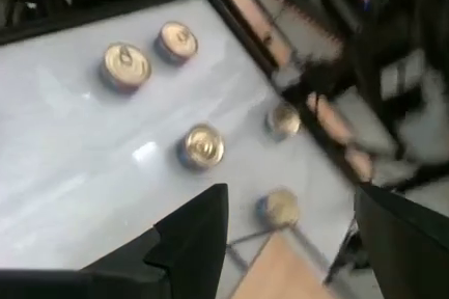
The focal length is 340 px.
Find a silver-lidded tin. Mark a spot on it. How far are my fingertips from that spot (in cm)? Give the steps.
Where the fingertips would meet: pixel (289, 202), depth ~ 11.0 cm
Silver-lidded tin: pixel (176, 42), depth ~ 69.9 cm
Forward = object depth - fingertip depth = 69.9 - 11.0 = 58.9 cm
Right of the fingertips ~ -18.1 cm
Down from the fingertips ~ -23.0 cm
Distance = sqrt(forward**2 + right**2 + down**2) = sqrt(58.9**2 + (-18.1)**2 + (-23.0)**2) = 65.8 cm
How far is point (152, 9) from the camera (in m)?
0.75
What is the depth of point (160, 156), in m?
0.62
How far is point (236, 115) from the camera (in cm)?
78.4
